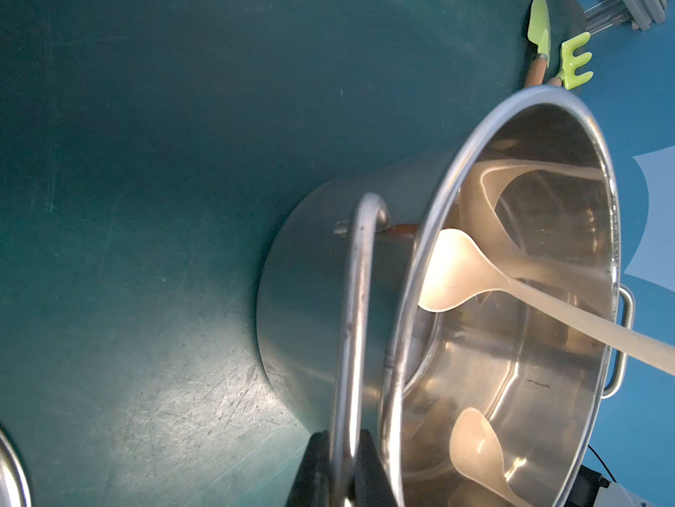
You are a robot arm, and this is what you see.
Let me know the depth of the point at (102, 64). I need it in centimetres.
17.3 centimetres
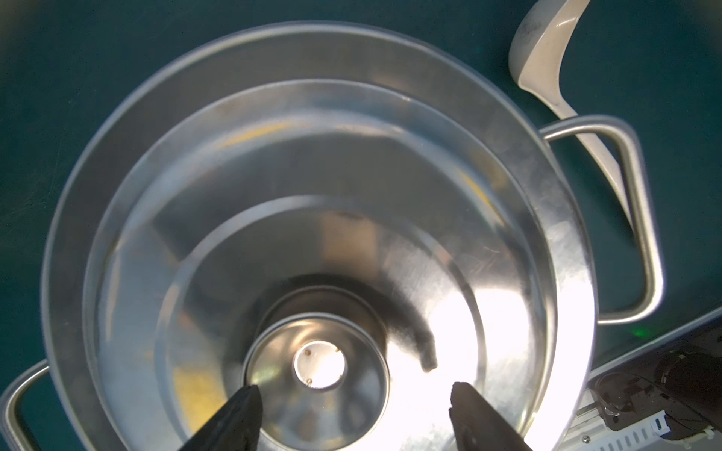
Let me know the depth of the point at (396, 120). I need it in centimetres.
10.3 centimetres
